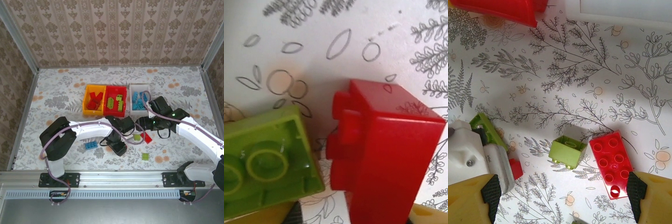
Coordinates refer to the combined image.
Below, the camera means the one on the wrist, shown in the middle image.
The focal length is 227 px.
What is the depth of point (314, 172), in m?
0.081
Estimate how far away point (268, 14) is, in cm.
6.7
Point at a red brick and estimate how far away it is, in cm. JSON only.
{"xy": [387, 163], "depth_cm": 5.8}
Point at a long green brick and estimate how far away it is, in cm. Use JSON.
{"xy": [230, 181], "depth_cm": 8.0}
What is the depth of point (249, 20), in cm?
6.6
